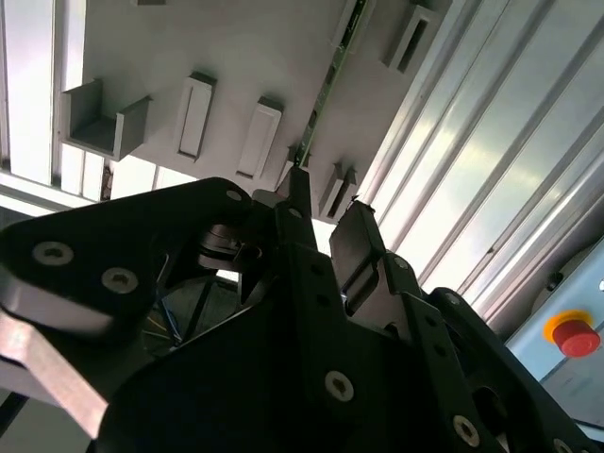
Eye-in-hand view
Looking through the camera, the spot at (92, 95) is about 24.5 cm away.
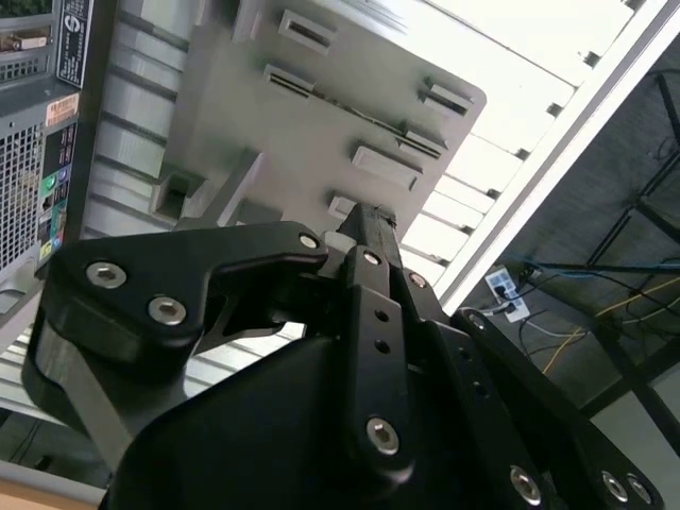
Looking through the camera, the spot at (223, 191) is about 27.6 cm away.
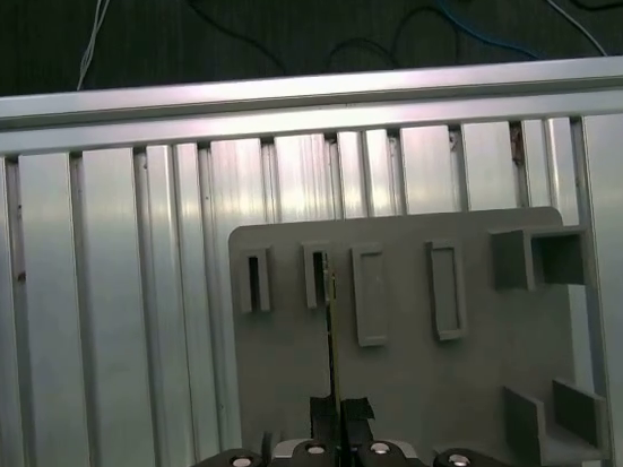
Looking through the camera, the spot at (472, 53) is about 115.0 cm away.
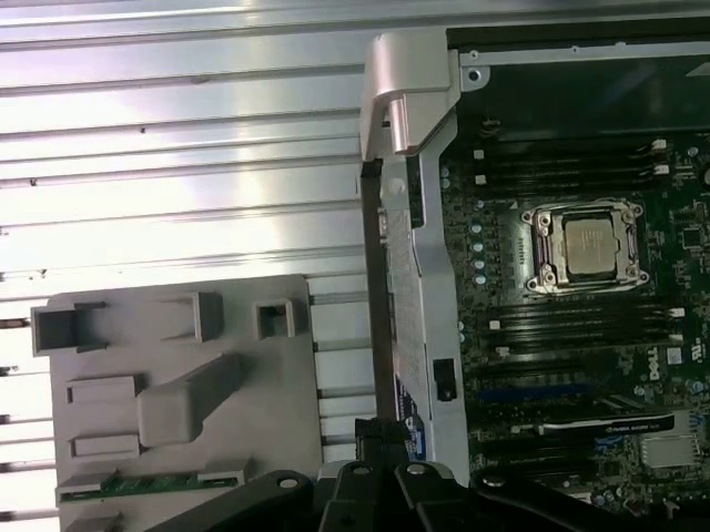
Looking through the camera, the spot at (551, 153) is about 36.0 cm away.
